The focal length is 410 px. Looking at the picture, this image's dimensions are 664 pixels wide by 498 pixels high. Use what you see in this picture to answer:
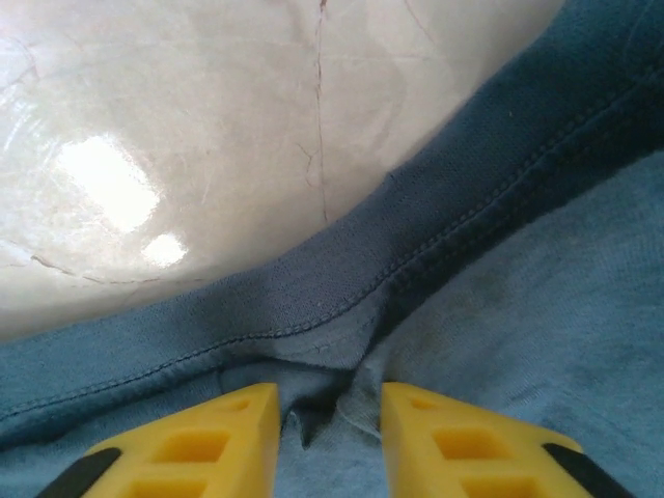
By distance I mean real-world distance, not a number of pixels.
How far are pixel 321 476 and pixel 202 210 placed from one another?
78 mm

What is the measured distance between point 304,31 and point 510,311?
6.8cm

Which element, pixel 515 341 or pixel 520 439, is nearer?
pixel 520 439

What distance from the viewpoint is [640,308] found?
8.5 centimetres

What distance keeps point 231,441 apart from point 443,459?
0.109ft

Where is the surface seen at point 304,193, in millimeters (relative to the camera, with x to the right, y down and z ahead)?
(-5, -12, 86)

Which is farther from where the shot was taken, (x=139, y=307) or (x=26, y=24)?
(x=139, y=307)

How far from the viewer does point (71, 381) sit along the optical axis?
9.2 cm

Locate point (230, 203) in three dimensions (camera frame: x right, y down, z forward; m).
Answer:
(-0.020, -0.010, 0.085)

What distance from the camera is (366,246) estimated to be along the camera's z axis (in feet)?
0.287

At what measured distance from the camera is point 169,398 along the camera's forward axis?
0.095 meters

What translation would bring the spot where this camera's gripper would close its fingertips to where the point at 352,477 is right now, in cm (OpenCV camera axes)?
(0.6, 2.7, 1.8)

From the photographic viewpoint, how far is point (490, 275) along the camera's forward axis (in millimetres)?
84

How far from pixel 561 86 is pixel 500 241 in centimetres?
3.2

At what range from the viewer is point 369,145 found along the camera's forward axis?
83mm

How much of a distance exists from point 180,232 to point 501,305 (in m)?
0.069

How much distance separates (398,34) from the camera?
75 mm

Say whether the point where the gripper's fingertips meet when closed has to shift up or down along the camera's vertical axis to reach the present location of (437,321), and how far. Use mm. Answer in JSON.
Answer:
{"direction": "up", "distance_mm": 20}

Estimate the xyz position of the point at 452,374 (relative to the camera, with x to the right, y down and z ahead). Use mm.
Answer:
(28, 27, 90)

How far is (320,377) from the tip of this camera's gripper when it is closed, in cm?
0.7

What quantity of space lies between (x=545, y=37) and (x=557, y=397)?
3.23 inches

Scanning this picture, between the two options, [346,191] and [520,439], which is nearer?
[520,439]

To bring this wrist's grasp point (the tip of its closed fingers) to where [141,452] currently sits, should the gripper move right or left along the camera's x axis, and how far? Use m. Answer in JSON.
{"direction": "left", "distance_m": 0.029}

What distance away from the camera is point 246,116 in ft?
0.257

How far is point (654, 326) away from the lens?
87 mm
